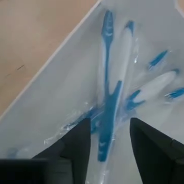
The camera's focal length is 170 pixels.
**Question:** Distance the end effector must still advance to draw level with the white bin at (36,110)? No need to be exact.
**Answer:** about 3 centimeters

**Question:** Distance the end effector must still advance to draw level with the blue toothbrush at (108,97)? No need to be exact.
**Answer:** about 4 centimeters

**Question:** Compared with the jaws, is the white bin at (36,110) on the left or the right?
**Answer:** left

